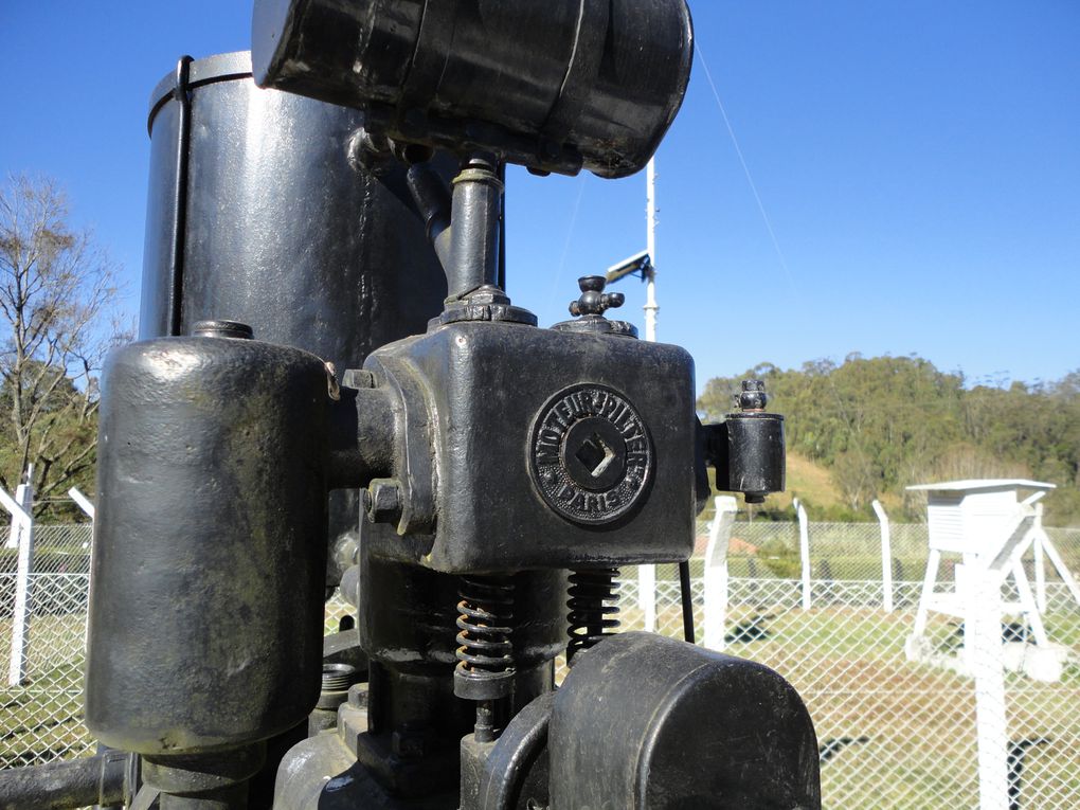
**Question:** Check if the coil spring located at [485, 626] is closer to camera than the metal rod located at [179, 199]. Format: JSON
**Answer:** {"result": true}

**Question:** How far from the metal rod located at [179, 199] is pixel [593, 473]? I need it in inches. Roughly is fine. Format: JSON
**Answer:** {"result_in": 18}

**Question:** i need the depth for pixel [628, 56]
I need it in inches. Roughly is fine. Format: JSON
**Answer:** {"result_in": 28}

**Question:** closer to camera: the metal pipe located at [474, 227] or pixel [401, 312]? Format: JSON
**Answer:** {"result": "metal pipe located at [474, 227]"}

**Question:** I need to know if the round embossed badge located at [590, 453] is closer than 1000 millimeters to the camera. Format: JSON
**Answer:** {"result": true}

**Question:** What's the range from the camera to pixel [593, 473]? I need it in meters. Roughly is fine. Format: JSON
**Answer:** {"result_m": 0.63}

